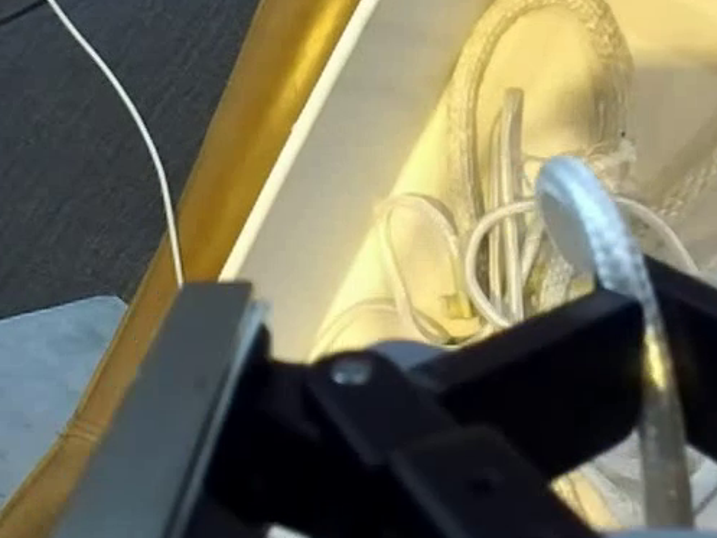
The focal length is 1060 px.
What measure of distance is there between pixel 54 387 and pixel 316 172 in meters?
0.595

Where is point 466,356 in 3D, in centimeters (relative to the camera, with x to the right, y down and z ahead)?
(1.3, 1.0, 12.3)

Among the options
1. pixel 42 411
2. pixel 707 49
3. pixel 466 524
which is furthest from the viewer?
pixel 42 411

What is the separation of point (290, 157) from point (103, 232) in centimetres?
102.7

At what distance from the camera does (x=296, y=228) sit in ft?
1.496

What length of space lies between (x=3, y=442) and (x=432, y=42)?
540 mm

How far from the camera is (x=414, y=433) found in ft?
0.364

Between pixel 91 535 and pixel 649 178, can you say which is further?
pixel 649 178

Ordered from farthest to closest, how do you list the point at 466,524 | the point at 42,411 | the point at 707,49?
the point at 42,411 > the point at 707,49 > the point at 466,524

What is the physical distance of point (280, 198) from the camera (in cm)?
41.9

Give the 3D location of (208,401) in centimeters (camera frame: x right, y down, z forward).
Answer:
(-1.6, 1.4, 11.4)

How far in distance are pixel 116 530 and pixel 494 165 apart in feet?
1.487

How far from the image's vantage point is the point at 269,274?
1.485 ft

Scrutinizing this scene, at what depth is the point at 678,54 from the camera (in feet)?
1.681

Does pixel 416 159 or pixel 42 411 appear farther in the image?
pixel 42 411

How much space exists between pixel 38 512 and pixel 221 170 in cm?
18.6

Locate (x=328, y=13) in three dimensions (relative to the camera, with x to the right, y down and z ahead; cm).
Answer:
(-1.5, -13.1, 53.7)

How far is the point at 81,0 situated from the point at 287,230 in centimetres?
104.8

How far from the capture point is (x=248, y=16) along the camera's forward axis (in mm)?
1330

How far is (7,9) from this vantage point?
140.8 centimetres

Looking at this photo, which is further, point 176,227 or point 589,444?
point 176,227

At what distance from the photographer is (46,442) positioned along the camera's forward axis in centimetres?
87.9

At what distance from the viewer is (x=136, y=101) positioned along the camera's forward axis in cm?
137.1
